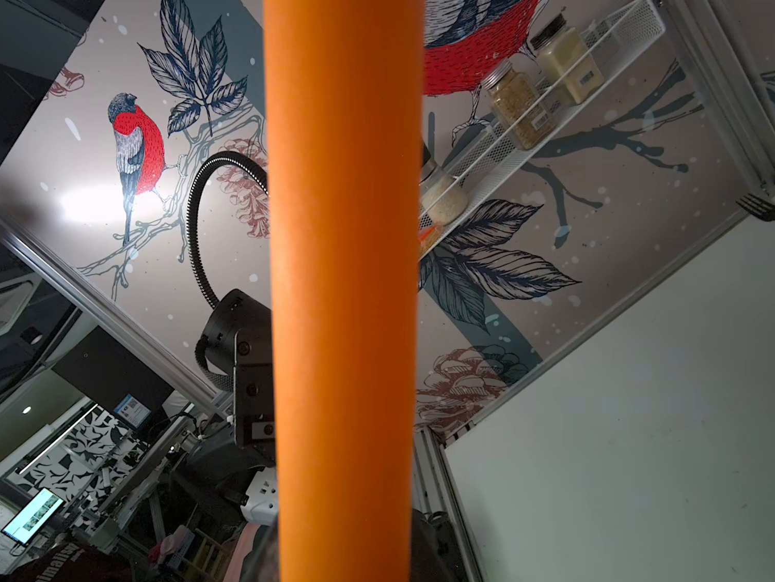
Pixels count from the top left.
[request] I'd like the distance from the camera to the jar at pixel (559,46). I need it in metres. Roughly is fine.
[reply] 0.47 metres.
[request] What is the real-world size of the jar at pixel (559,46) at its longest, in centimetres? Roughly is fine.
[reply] 10 centimetres.
